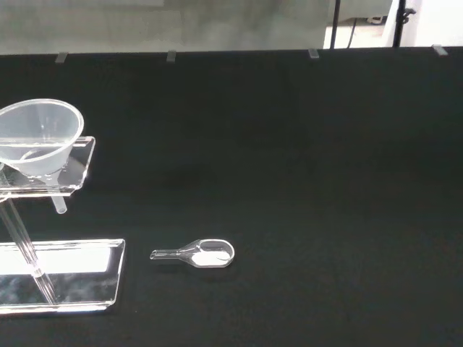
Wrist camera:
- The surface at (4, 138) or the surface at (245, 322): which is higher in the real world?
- The surface at (4, 138) is higher.
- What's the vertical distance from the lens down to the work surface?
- The camera is at 18.2 inches.
